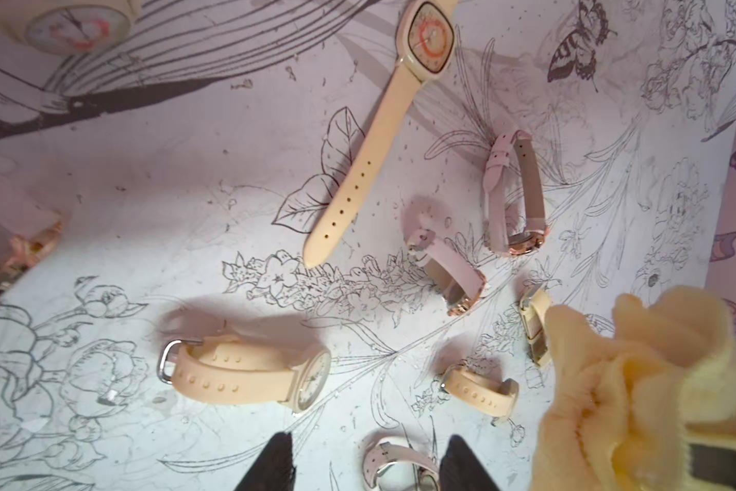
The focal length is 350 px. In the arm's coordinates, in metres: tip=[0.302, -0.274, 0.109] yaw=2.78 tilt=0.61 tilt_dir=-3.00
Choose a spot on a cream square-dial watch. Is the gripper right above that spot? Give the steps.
Cream square-dial watch: pixel (419, 35)
Where the gripper would land: (270, 331)
Gap right in the picture ≈ 0.082 m
Gap up in the picture ≈ 0.141 m
Picture right, in the arm's axes = (cos(yaw), sin(yaw)) = (cos(2.78), sin(2.78)) = (-0.935, 0.354)
Picture up, in the arm's axes = (-sin(yaw), cos(yaw)) = (-0.354, -0.935)
Move = gap right × picture right + gap up × picture up = 0.082 × (-0.935, 0.354) + 0.141 × (-0.354, -0.935) = (-0.127, -0.103) m
New position = tip + move = (0.302, -0.274) + (-0.127, -0.103) = (0.175, -0.377) m
Length of the move = √((-0.127)² + (-0.103)²) = 0.164 m
Lined up (within 0.02 m)? 0.164 ≥ 0.02, so no
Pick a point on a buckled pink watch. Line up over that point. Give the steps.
Buckled pink watch: pixel (400, 486)
Where the gripper would land: (270, 331)
Gap right in the picture ≈ 0.087 m
Gap up in the picture ≈ -0.129 m
Picture right, in the arm's axes = (cos(yaw), sin(yaw)) = (cos(2.78), sin(2.78)) = (-0.935, 0.354)
Picture up, in the arm's axes = (-sin(yaw), cos(yaw)) = (-0.354, -0.935)
Move = gap right × picture right + gap up × picture up = 0.087 × (-0.935, 0.354) + (-0.129) × (-0.354, -0.935) = (-0.036, 0.151) m
New position = tip + move = (0.302, -0.274) + (-0.036, 0.151) = (0.266, -0.123) m
Length of the move = √((-0.036)² + 0.151²) = 0.155 m
Lined up to begin with (within 0.02 m)? 0.155 ≥ 0.02, so no
